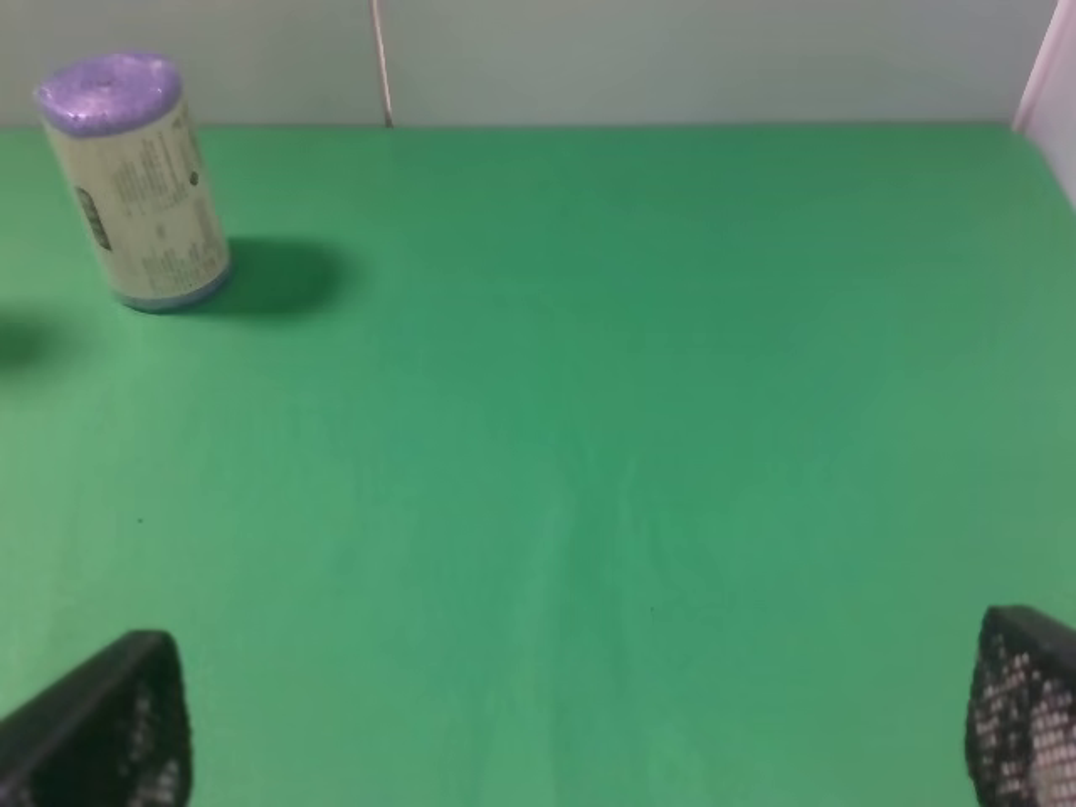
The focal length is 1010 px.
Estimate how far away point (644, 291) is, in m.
0.518
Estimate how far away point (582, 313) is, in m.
0.506
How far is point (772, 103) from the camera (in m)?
0.627
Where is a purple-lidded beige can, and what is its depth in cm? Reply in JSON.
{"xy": [113, 110], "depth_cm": 43.5}
